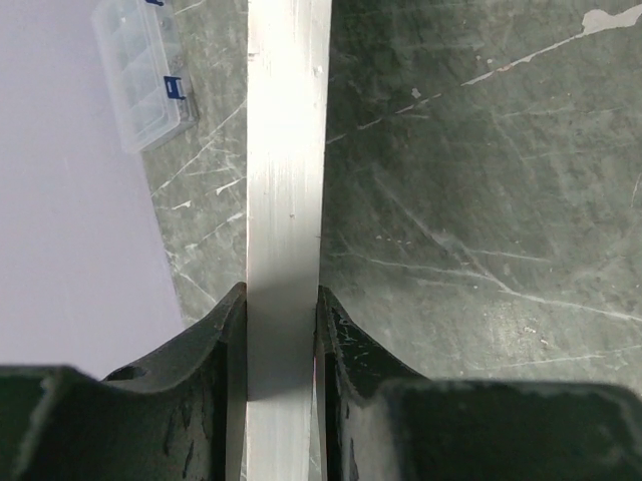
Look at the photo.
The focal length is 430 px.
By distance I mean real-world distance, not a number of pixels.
The spot at pixel (310, 350) and the spot at pixel (9, 454) are 0.104 meters apart.
The spot at pixel (90, 249) and the spot at pixel (33, 76) are 0.243 meters apart.
The spot at pixel (551, 178) and the spot at pixel (612, 204) are 0.040 meters apart.
Taking the spot at pixel (9, 454) as the reference, the spot at pixel (67, 180) is farther away by 0.543 meters.
In this image, the depth of the spot at pixel (310, 350) is roughly 0.131 meters.
When the spot at pixel (612, 204) and the spot at pixel (33, 76) are compared by distance to the camera, the closer is the spot at pixel (612, 204).
Of the spot at pixel (551, 178) and the spot at pixel (90, 249), the one nearer the lens is the spot at pixel (551, 178).
